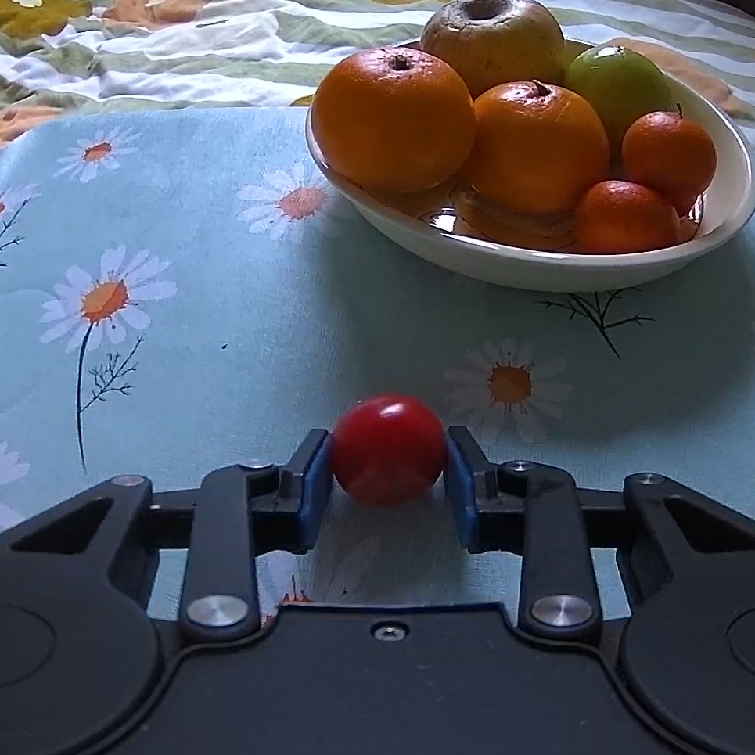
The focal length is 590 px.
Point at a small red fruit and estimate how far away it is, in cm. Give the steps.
Pixel: (388, 447)
Endpoints: (387, 394), (387, 505)
Span in pixels = 505 - 394 = 111 px
True span ~ 2.7 cm
Depth = focal length * true span / span in pixels = 590 * 2.7 / 111 = 14.4 cm
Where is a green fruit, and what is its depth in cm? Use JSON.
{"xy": [623, 84], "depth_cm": 22.6}
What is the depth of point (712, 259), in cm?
21.9
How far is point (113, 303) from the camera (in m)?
0.214
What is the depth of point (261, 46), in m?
0.821
